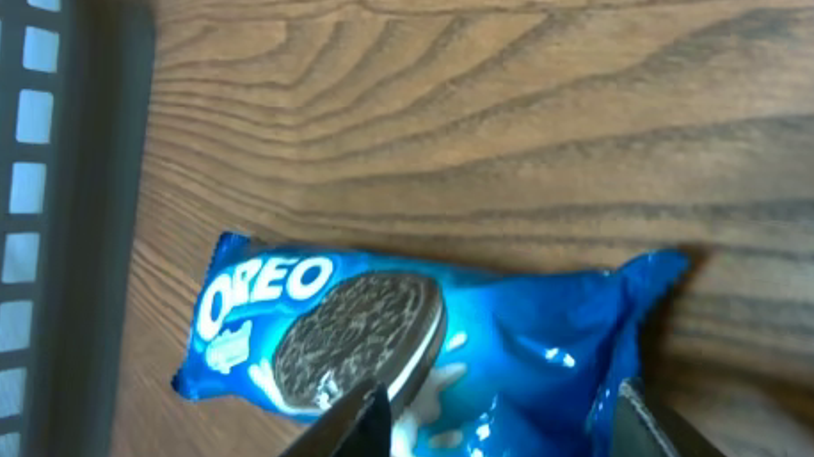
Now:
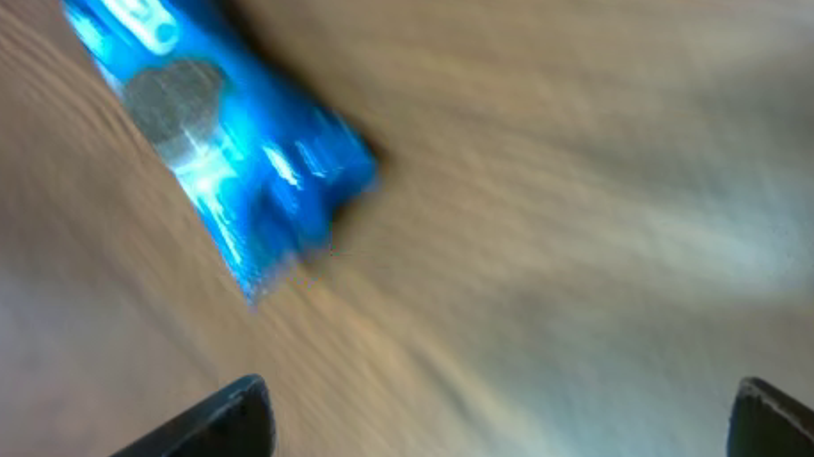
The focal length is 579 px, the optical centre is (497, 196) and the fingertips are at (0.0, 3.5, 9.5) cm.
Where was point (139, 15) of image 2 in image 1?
[278, 279]
